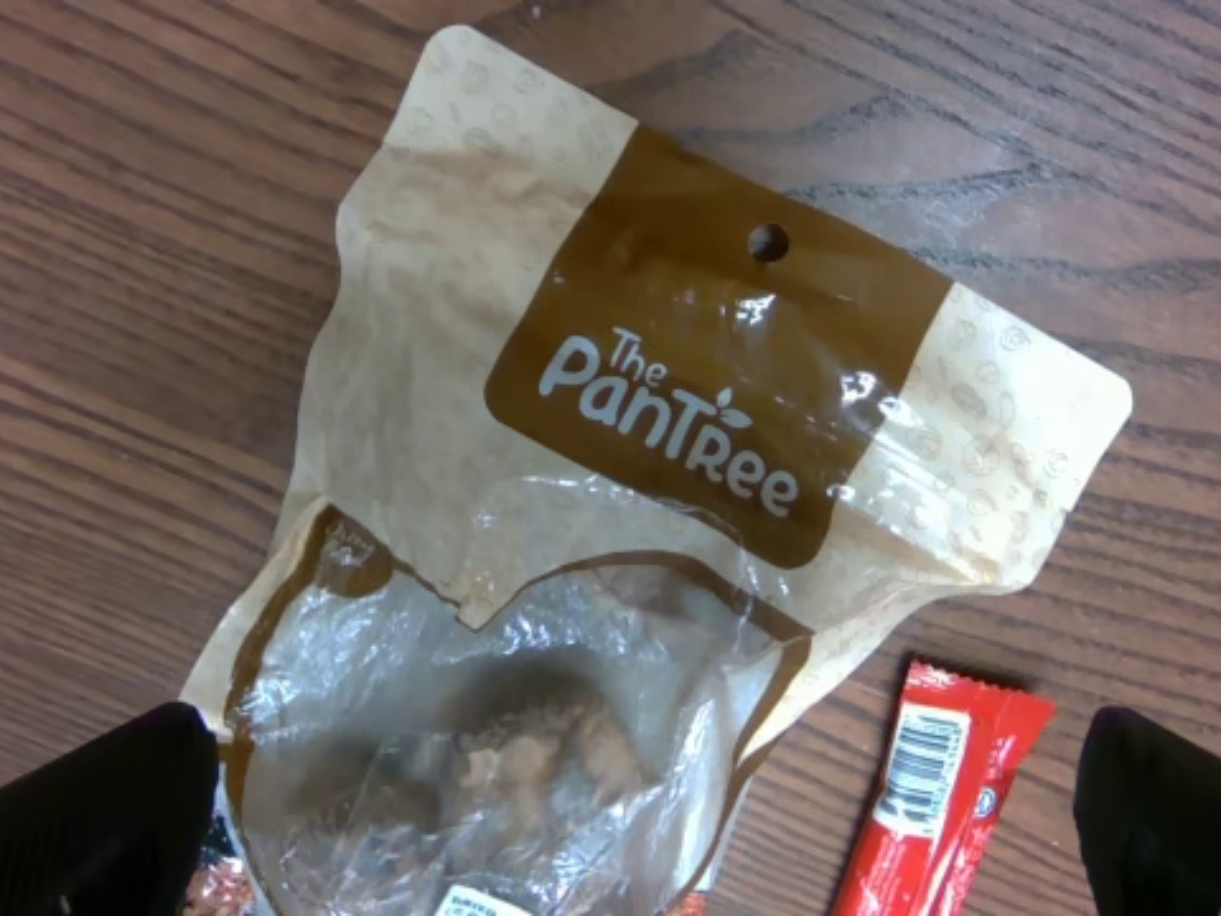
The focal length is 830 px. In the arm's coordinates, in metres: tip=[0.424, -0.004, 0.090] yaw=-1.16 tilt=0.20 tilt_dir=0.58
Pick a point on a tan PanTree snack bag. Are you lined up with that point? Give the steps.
Tan PanTree snack bag: pixel (688, 436)
Going straight down, the gripper lands at: (643, 546)
Offset right in the image ≈ 0.009 m
Offset up in the image ≈ 0.022 m
Image right, in the arm's axes = (cos(yaw), sin(yaw)) = (cos(-1.16), sin(-1.16)) = (0.399, -0.917)
Image up, in the arm's axes = (-sin(yaw), cos(yaw)) = (0.917, 0.399)
Move = offset right × image right + offset up × image up = 0.009 × (0.399, -0.917) + 0.022 × (0.917, 0.399) = (0.024, 0.001) m
Target = tip + move = (0.424, -0.004) + (0.024, 0.001) = (0.448, -0.003) m
Distance to move = √(0.024² + 0.001²) = 0.024 m
Lined up (within 0.02 m)? 0.024 ≥ 0.02, so no
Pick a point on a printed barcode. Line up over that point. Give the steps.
Printed barcode: pixel (929, 736)
Going straight down, the gripper lands at: (643, 546)
Offset right in the image ≈ 0.065 m
Offset up in the image ≈ -0.053 m
Image right, in the arm's axes = (cos(yaw), sin(yaw)) = (cos(-1.16), sin(-1.16)) = (0.399, -0.917)
Image up, in the arm's axes = (-sin(yaw), cos(yaw)) = (0.917, 0.399)
Move = offset right × image right + offset up × image up = 0.065 × (0.399, -0.917) + (-0.053) × (0.917, 0.399) = (-0.023, -0.081) m
Target = tip + move = (0.424, -0.004) + (-0.023, -0.081) = (0.401, -0.085) m
Distance to move = √((-0.023)² + (-0.081)²) = 0.084 m
Already lined up (within 0.02 m)? 0.084 ≥ 0.02, so no
